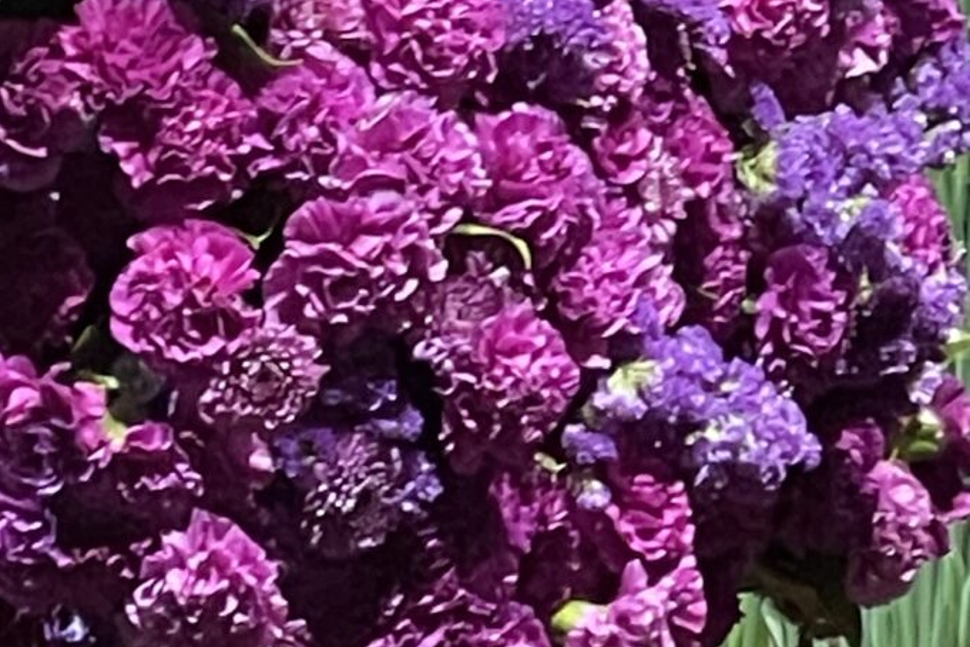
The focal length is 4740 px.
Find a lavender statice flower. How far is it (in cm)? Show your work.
Location: (698, 419)
Opposite edges: (591, 398), (816, 448)
Size in pixels = √((816 - 591)² + (448 - 398)²) = 230 px
Real size ≈ 7.5 cm
Distance = focal length × real size / size in pixels = 4740 × 7.5 / 230 = 154.6 cm
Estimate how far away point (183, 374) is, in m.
1.488
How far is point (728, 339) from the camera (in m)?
1.594
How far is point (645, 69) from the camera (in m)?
1.555
